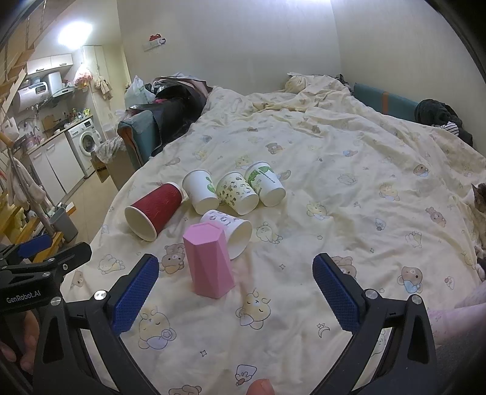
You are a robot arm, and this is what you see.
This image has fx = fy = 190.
Q1. Reply with right or left: which side of the pink hexagonal cup near (205, 240) is the washing machine near (85, 139) on in the image?
A1. left

Q2. Keeping the washing machine near (85, 139) where it is, which way must the patterned cup near (233, 190) be moved to reach it, right or left?
A2. left

Q3. For a robot that picked up the patterned cup near (233, 190), which way would it carry it to reach the red ribbed paper cup near (149, 214), left or right in the frame?
A3. left

